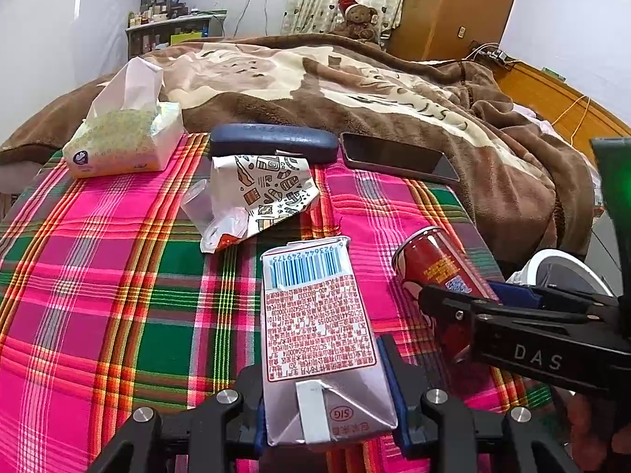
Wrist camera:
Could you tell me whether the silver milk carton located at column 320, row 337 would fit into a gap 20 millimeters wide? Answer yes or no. No
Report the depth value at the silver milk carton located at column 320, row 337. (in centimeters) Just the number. 9.3
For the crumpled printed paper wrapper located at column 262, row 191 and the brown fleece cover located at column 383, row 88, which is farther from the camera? brown fleece cover
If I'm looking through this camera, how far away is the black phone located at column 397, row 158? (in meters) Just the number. 0.329
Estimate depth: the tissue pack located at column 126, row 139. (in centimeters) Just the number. 21.5
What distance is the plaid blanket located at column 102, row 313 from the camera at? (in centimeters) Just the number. 14.8
